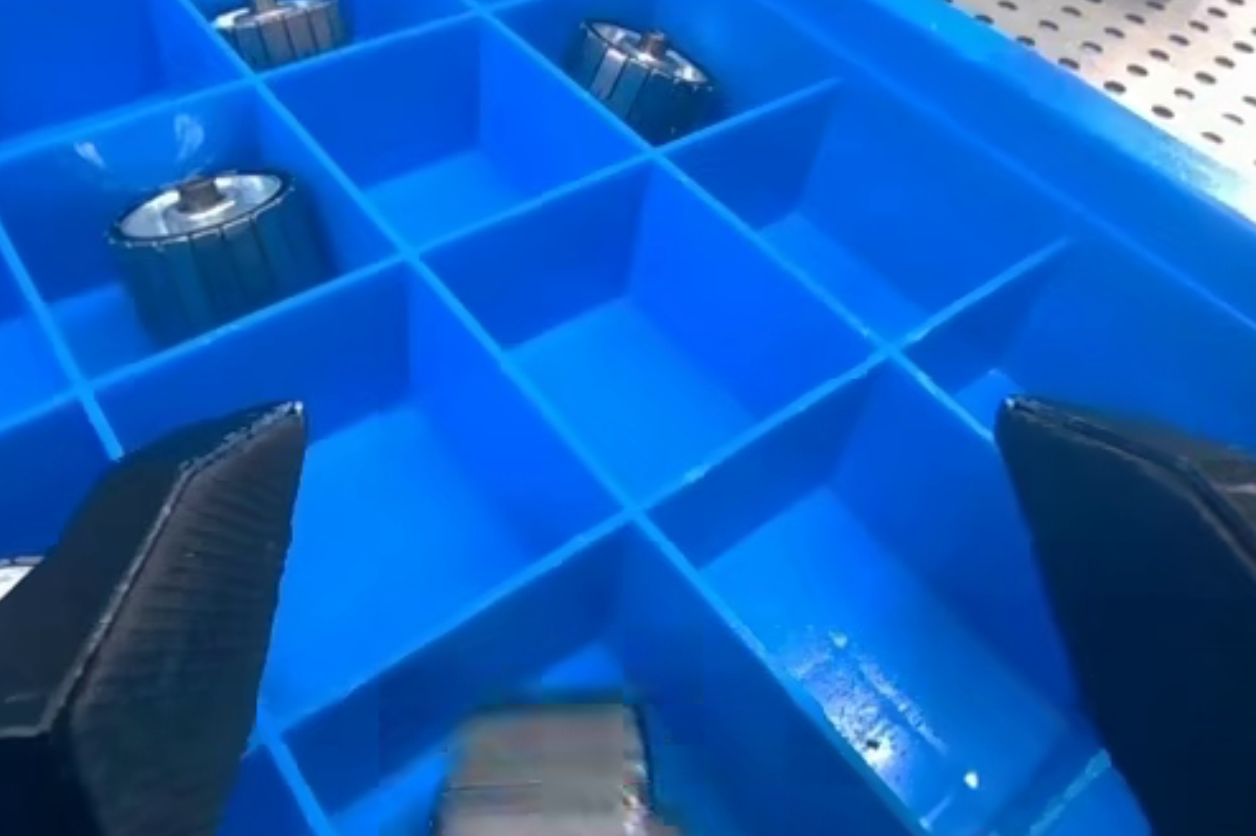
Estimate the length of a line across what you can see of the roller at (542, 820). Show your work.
Actual size ≈ 2.8 cm
Edges: (433, 820), (667, 820)
Apparent size = 667 − 433 = 234 px
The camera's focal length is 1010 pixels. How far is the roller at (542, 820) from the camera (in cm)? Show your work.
Distance from the camera = focal length × actual size / apparent size = 1010 × 2.8 / 234 = 12.1 cm
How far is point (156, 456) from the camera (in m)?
0.082
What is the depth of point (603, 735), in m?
0.127
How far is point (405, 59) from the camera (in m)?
0.213
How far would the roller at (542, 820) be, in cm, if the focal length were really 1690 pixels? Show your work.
Distance from the camera = focal length × actual size / apparent size = 1690 × 2.8 / 234 = 20.2 cm
